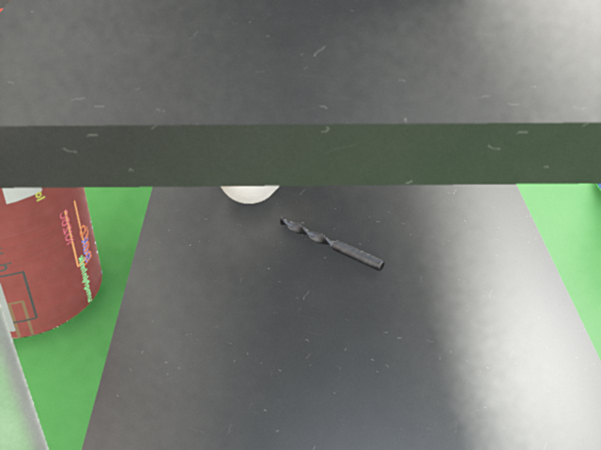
How much farther into the scene does the surface at (38, 318) lie than the surface at (401, 125)? Measure in millimeters. Just the number. Answer: 162
Depth of the surface at (192, 93) from the viewer? Measure in millimeters. Just the number. Answer: 141
How far back from the lens is the surface at (105, 44)? Measure in millimeters. Just the number. Answer: 161
the surface at (558, 264) or the surface at (390, 397) nearer to camera Answer: surface at (390, 397)
